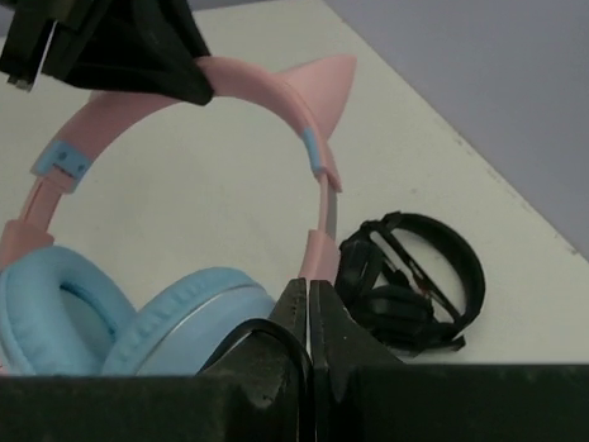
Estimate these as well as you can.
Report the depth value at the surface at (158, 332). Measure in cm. Close to 19.6 cm.
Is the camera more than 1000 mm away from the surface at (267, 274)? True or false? false
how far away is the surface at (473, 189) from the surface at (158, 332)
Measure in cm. I'd say 60.8 cm.
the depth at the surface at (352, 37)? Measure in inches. The depth is 34.7 in.
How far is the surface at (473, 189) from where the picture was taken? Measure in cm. Roughly 71.1 cm from the viewpoint.
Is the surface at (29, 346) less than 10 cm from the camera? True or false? false
